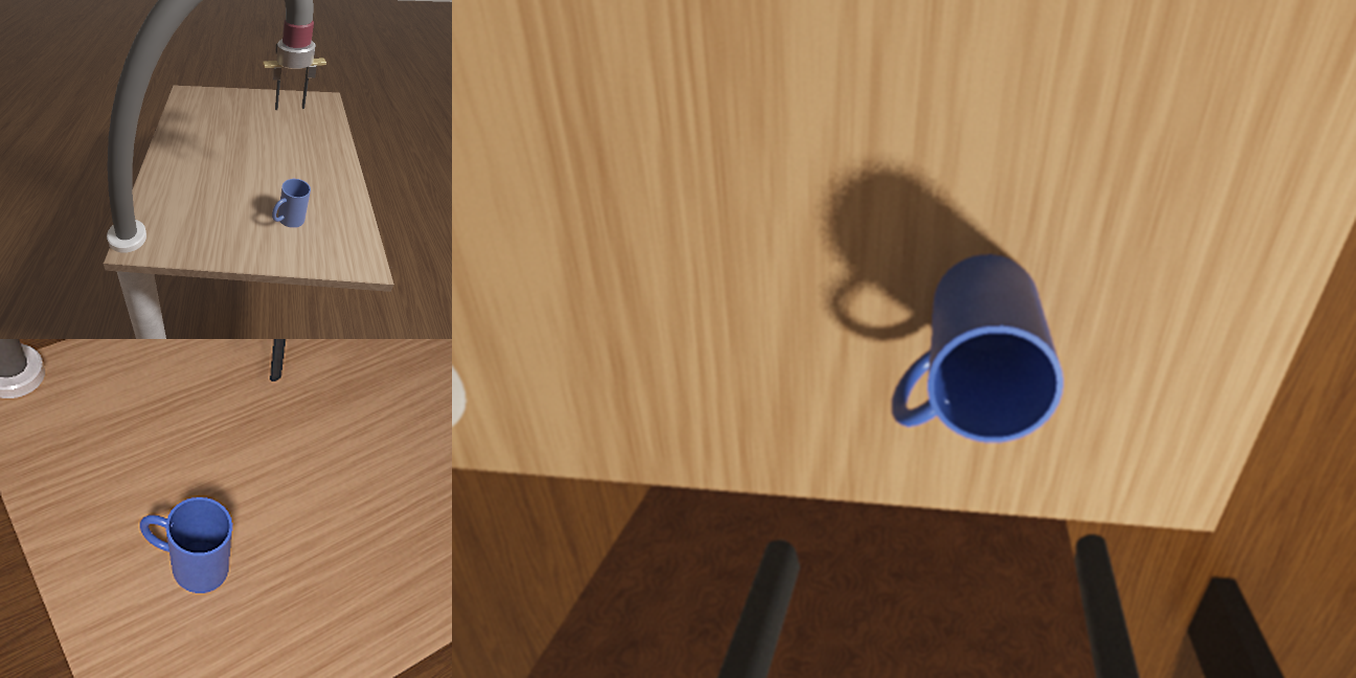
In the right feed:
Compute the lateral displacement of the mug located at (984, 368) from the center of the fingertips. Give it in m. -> 0.017 m to the right, roughly.
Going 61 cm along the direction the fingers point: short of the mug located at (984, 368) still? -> no
